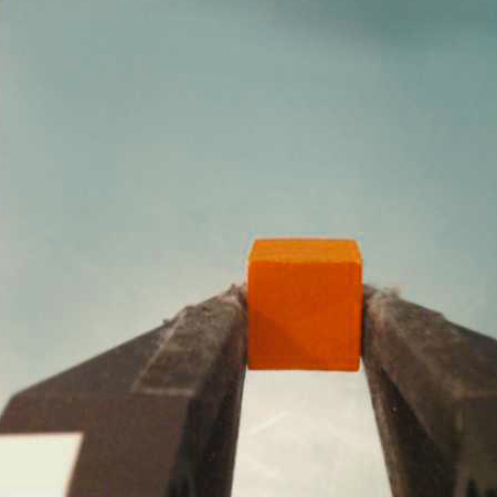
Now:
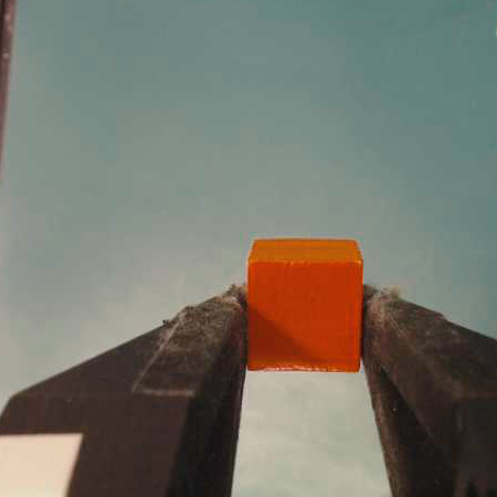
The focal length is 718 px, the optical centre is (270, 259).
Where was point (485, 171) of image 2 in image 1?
out of view
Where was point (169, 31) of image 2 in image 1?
[175, 27]
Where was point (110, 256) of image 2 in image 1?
[109, 285]
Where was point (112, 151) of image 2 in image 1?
[110, 166]
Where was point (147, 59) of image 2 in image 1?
[150, 59]
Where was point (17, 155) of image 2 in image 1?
[4, 169]
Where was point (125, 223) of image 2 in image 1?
[125, 248]
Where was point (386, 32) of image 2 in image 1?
[430, 26]
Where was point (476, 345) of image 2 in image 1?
on the gripper
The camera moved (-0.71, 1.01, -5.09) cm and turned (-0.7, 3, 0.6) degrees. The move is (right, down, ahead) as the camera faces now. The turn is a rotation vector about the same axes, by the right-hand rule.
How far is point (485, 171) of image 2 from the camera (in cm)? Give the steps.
In image 1: out of view, so can't triangulate
Depth by eye ~ 34.4 cm
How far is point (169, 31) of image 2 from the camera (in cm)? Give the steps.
In image 1: (175, 27)
Lens distortion: small
Without the rotation = (175, 27) rotated by (0.7, -3, -0.6) degrees = (133, 16)
Disparity in x = 133 - 169 = -36 px
Pixels from centre = 133 - 270 = -137 px
Depth = (focal length * move right - pixels from centre * move ahead) / disparity = (718 * (-0.71) - (-137) * (-5.09)) / (-36) = (-509.78 - 697.33) / (-36) = -1207.11 / (-36) = 33.5 cm
